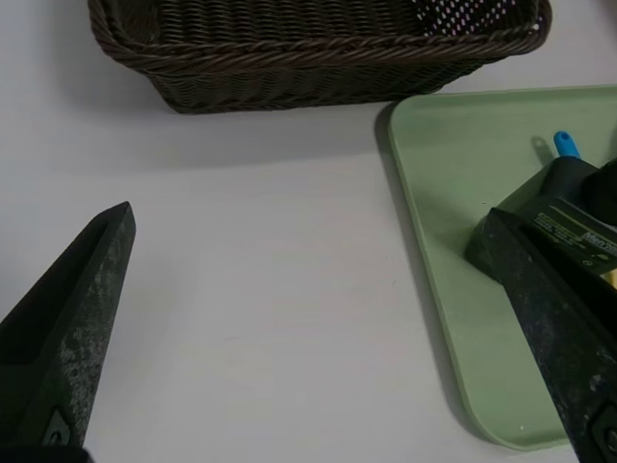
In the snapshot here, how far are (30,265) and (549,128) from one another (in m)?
0.42

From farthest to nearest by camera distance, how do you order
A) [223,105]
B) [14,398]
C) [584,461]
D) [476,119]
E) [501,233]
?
[476,119] > [223,105] > [501,233] > [584,461] > [14,398]

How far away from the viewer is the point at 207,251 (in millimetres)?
325

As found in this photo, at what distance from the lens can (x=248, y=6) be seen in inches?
15.81

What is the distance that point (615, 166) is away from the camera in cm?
24.2

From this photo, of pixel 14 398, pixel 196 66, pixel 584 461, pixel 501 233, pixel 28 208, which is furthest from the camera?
pixel 28 208

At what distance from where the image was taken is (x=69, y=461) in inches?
2.17

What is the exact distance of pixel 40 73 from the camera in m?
0.36

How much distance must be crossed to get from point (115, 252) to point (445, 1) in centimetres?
39.2

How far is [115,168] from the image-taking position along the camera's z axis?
33.9 cm

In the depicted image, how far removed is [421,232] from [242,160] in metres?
0.14

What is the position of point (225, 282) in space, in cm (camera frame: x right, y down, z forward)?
(-5.7, 3.5, 31.8)

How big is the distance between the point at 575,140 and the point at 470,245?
15.3 cm

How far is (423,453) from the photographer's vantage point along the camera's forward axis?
0.30 m

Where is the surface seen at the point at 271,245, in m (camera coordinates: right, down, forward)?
(-0.027, 0.010, 0.335)

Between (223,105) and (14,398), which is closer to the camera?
(14,398)

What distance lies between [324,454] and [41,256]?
0.23 meters

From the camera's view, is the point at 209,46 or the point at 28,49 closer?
the point at 209,46

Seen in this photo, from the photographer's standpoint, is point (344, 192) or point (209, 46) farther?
point (344, 192)

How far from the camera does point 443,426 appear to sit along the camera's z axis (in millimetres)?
304

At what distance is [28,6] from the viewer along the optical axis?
38.5cm

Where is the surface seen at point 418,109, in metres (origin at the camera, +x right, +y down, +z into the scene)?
(0.090, -0.101, 0.401)
